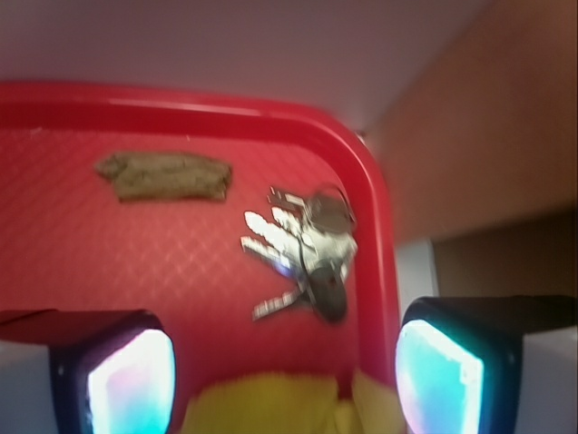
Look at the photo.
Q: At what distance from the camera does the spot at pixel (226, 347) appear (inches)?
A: 5.7
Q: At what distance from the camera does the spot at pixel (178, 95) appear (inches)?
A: 6.0
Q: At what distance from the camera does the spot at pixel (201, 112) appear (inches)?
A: 6.1
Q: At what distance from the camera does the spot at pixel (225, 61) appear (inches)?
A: 5.5
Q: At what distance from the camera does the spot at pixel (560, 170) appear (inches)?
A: 3.5
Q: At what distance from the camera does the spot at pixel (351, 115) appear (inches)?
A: 7.3
